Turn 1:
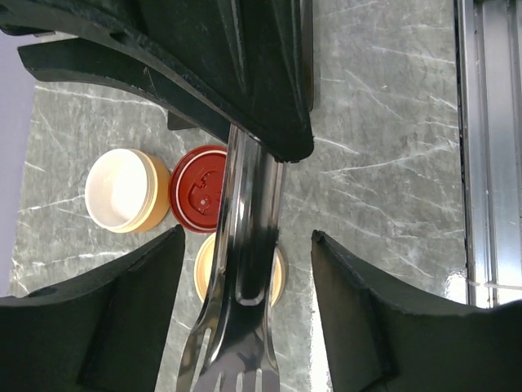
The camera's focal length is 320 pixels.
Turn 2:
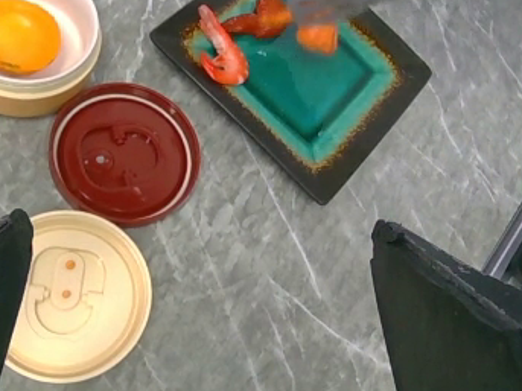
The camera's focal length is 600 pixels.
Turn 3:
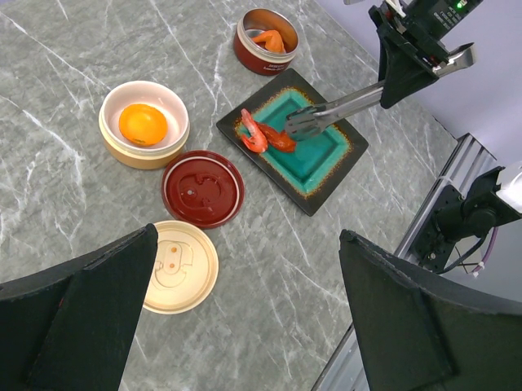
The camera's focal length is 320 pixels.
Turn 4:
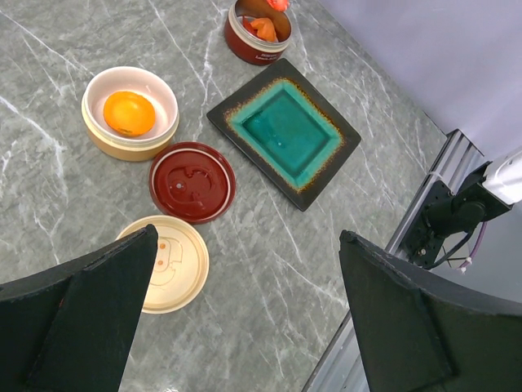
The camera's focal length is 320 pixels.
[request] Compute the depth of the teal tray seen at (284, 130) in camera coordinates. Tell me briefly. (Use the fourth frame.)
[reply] 53.5 centimeters from the camera.
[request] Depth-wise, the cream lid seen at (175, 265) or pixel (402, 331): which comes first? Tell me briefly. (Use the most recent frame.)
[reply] Pixel (402, 331) is the nearer one.
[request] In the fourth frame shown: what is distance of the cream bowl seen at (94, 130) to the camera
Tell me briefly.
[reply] Its depth is about 37.8 centimeters.
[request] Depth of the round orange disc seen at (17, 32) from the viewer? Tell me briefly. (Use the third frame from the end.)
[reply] Maybe 42.2 centimeters.
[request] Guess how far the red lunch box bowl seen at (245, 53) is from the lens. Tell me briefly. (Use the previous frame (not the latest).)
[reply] The camera is 55.8 centimeters from the red lunch box bowl seen at (245, 53).
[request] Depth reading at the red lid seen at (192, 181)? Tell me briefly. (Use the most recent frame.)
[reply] 44.8 centimeters from the camera.
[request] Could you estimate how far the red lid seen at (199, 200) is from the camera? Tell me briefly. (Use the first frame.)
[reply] 43.5 centimeters.
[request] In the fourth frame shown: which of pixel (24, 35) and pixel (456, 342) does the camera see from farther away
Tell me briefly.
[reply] Pixel (24, 35) is farther.
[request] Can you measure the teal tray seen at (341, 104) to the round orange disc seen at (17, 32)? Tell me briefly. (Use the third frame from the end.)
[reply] Close to 29.1 centimeters.
